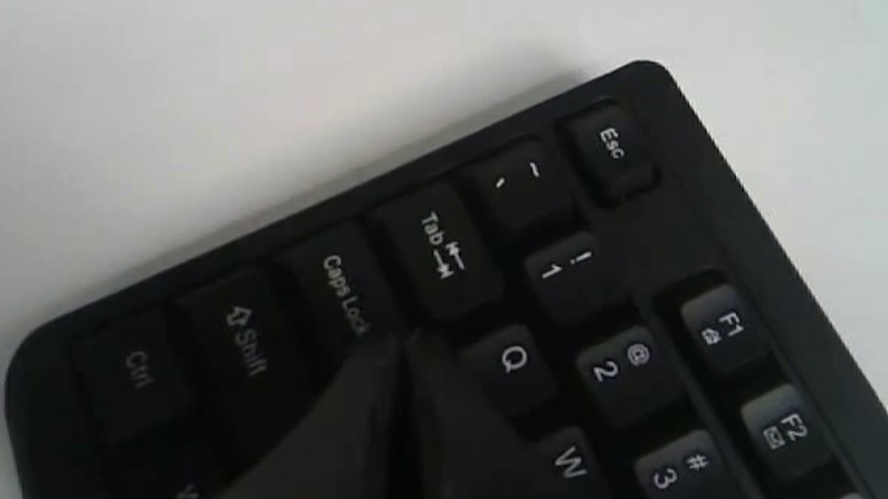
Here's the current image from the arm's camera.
[request] Alignment to the keyboard at [583, 245], two components please: lateral and vertical. (in centimeters) Roughly is fine.
[reply] right: 3 centimeters, then up: 2 centimeters
